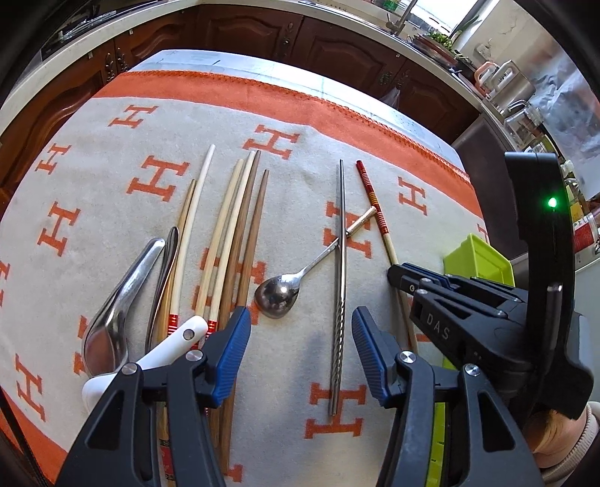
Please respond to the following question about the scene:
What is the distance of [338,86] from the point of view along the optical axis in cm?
32.4

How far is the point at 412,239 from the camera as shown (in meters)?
0.221

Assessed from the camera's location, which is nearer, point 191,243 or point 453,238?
point 191,243

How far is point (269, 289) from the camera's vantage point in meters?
0.154

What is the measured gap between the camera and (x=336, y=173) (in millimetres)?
220

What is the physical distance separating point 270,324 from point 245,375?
3.8 cm

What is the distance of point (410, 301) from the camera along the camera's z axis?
0.191 m

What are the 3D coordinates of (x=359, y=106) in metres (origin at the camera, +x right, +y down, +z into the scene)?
(0.098, -0.238, 0.308)

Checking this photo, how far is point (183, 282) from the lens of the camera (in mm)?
142

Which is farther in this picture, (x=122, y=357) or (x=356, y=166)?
(x=356, y=166)

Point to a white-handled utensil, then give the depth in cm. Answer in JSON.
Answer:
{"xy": [169, 348], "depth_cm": 11.1}

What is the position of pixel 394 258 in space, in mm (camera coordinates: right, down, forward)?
(87, 3, 197)

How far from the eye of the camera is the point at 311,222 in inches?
7.43

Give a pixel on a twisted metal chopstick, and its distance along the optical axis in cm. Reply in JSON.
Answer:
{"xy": [339, 281], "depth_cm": 17.4}

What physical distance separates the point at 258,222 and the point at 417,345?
173 millimetres

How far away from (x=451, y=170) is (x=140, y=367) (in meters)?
0.457

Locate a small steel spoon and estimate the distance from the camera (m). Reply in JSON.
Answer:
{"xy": [277, 296], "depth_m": 0.154}

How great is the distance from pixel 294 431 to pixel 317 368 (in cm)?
5.0

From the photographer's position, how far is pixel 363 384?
0.494 ft

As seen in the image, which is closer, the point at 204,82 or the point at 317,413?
the point at 317,413
